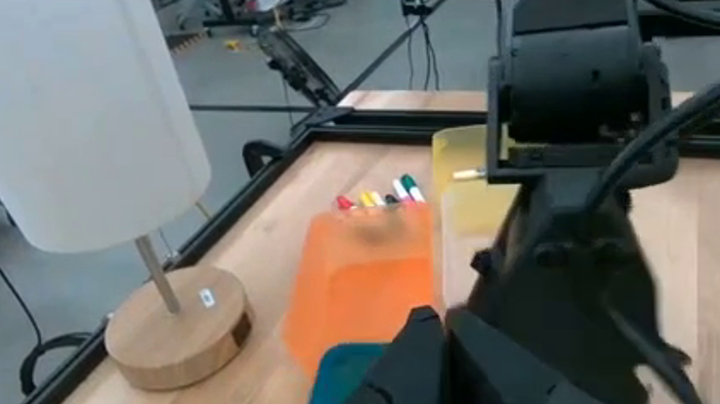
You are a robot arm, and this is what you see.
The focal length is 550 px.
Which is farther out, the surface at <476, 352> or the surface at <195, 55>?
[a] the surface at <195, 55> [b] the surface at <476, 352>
a
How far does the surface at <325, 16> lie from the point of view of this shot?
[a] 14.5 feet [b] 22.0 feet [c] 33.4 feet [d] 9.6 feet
a
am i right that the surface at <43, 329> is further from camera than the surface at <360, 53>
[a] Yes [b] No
b
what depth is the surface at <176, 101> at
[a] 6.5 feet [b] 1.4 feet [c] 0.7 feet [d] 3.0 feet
b
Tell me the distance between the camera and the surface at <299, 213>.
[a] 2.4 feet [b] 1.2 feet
a
